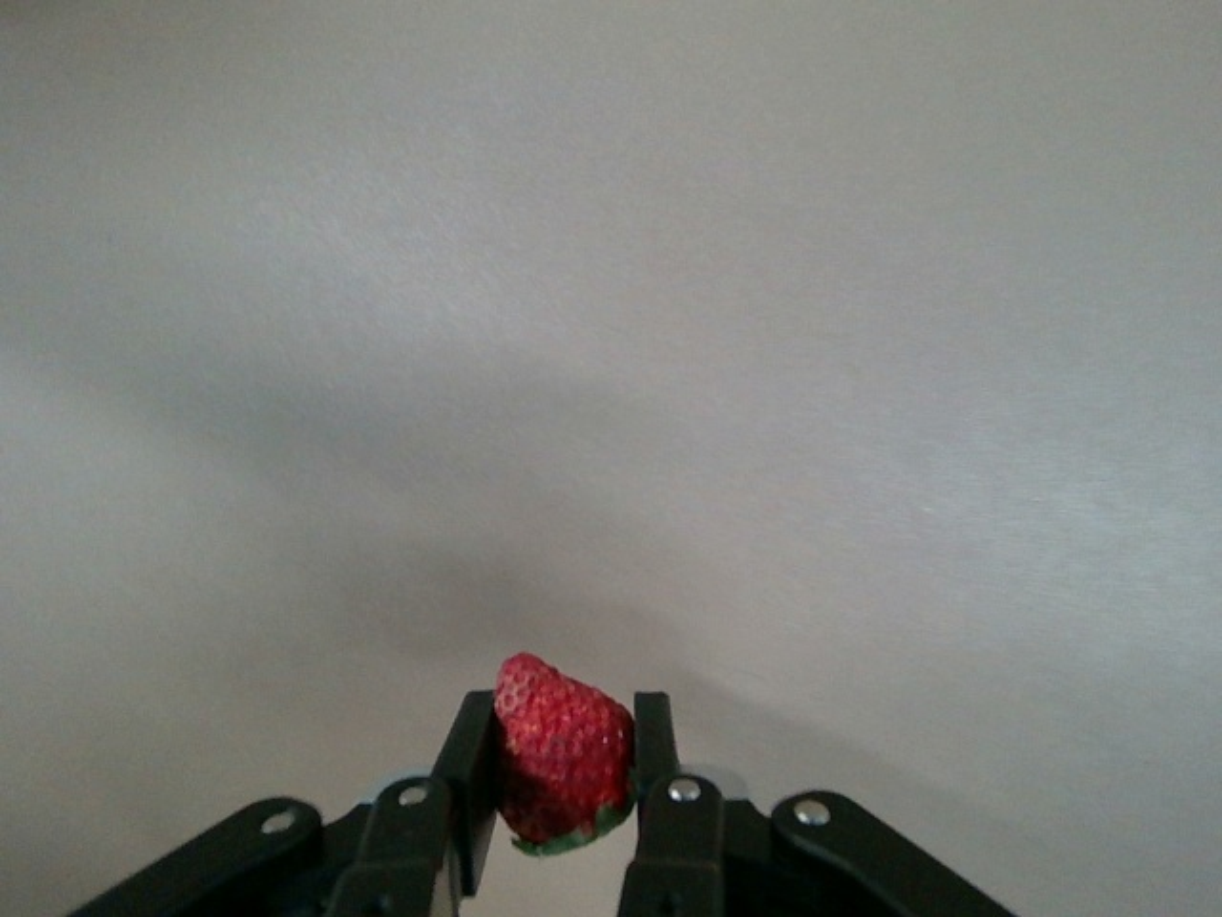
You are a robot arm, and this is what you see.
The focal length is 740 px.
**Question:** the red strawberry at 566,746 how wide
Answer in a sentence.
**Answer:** To grasp the red strawberry at 566,746, the gripper must open about 2.4 cm.

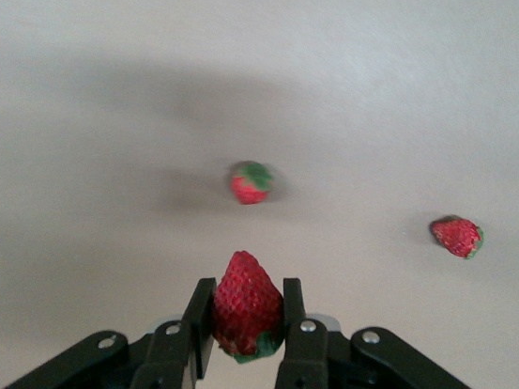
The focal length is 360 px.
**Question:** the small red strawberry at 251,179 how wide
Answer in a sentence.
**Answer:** To grasp the small red strawberry at 251,179, the gripper must open about 3.3 cm.

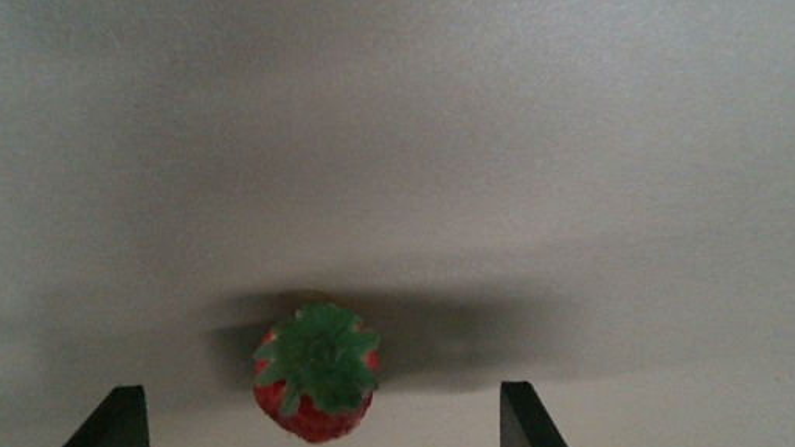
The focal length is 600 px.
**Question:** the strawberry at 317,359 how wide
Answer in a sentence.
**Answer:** To grasp the strawberry at 317,359, the gripper must open about 2.9 cm.

